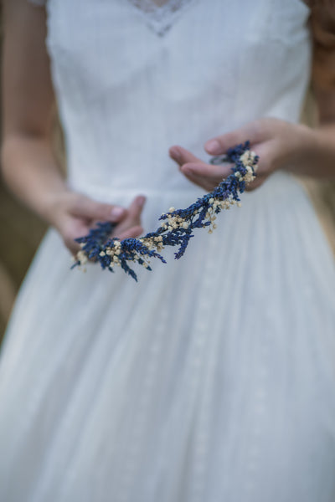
[request] How far off is the flower crown from whoever took this picture? Report lengths in mm. Leave out the unit.
[reply] 556
